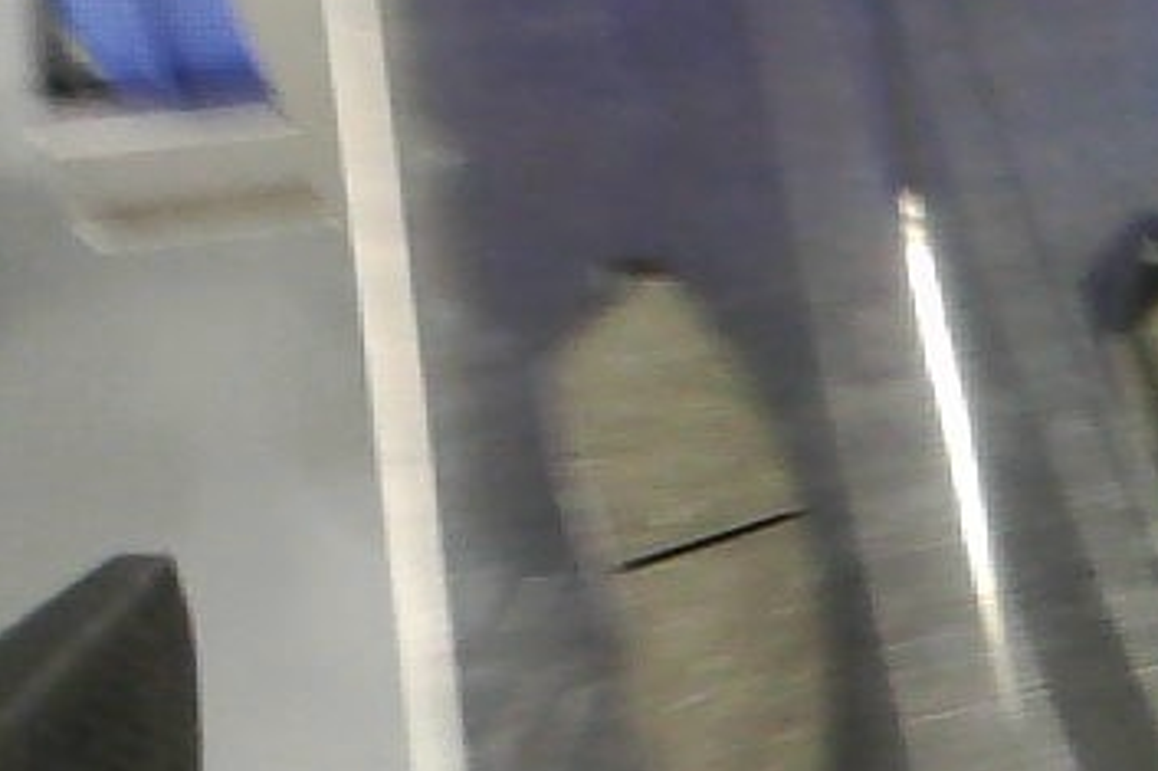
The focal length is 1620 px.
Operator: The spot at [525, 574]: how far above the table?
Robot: It's 0.000 meters up.
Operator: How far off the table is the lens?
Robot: It's 0.268 meters up.
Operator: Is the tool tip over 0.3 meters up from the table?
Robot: no
